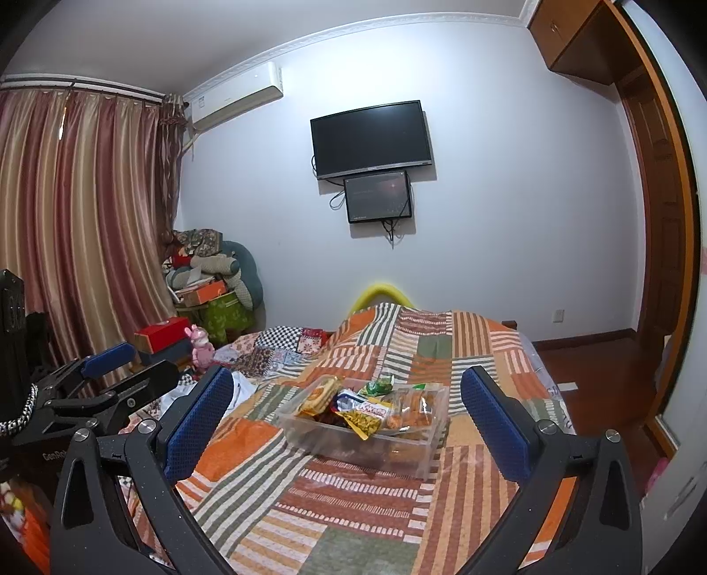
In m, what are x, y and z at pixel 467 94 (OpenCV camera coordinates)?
(0.776, -1.268, 1.273)

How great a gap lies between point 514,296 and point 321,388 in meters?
1.60

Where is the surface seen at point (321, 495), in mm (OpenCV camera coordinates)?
(-33, 273, 297)

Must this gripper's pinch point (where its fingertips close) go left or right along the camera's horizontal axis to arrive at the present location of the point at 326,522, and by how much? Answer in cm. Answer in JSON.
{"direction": "left", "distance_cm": 2.4}

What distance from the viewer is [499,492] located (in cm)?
24.2

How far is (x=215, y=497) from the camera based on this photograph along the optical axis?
0.921 ft

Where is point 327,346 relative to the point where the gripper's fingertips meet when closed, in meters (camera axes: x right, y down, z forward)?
(-0.072, 0.163, 0.906)

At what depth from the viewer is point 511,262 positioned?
4.883ft

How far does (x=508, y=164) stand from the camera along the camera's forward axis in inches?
52.44

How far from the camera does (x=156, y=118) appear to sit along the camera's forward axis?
1.57 m

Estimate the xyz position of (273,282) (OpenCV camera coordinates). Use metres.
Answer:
(-0.533, -0.085, 1.970)

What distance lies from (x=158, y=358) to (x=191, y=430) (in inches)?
49.89

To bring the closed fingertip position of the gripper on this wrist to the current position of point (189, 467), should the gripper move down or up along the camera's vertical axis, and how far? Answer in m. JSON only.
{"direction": "down", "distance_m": 0.023}

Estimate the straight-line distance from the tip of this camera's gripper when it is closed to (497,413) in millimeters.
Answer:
73

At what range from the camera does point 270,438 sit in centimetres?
44.4

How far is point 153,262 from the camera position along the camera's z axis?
164.4 cm

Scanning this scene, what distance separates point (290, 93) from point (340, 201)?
94.7 centimetres

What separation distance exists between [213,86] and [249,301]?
74.29 inches

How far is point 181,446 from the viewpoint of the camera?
6.8 centimetres

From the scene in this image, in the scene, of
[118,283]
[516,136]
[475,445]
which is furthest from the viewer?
[118,283]

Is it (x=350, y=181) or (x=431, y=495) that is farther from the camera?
(x=350, y=181)

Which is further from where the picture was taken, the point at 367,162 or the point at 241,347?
the point at 367,162

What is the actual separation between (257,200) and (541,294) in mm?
2087

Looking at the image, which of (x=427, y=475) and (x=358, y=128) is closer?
(x=427, y=475)

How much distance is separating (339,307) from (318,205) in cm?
70.2

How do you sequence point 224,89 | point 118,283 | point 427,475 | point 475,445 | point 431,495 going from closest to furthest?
point 431,495 → point 427,475 → point 475,445 → point 118,283 → point 224,89

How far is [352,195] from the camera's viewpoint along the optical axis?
1586mm
